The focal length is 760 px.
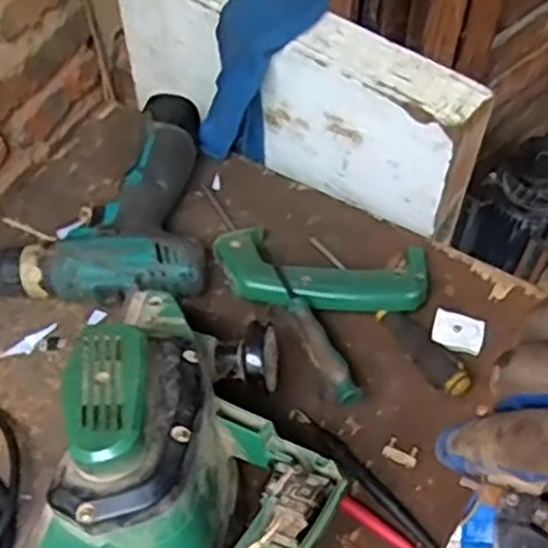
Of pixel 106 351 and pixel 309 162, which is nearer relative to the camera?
pixel 106 351

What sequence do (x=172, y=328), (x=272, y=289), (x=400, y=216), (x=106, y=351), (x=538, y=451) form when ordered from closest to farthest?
(x=538, y=451)
(x=106, y=351)
(x=172, y=328)
(x=272, y=289)
(x=400, y=216)

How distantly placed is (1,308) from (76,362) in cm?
19.8

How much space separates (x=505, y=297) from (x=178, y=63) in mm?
349

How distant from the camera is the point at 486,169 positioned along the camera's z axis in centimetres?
125.3

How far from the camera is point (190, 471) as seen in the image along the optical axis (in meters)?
0.410

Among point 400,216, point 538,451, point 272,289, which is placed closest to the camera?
point 538,451

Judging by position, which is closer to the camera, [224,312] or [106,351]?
[106,351]

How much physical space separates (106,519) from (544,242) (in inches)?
36.56

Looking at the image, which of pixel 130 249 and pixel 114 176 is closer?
pixel 130 249

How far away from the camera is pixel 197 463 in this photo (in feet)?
1.396

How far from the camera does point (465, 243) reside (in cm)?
123.6

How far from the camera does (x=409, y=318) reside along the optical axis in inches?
23.02

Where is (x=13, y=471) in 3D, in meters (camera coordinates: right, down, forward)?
(-0.184, 0.140, 0.539)

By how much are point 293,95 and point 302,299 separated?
0.580 ft

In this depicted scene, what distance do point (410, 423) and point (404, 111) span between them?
23.6 centimetres

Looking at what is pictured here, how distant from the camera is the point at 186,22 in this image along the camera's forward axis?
64.5cm

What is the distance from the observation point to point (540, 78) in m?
1.149

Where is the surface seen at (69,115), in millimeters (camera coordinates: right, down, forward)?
(-229, -176, 887)

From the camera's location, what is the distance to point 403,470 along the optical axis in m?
0.538

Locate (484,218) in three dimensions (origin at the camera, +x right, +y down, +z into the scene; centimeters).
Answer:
(33.4, -8.8, 120.0)

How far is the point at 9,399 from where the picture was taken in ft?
1.862

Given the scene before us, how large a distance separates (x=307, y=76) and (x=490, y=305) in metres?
0.232
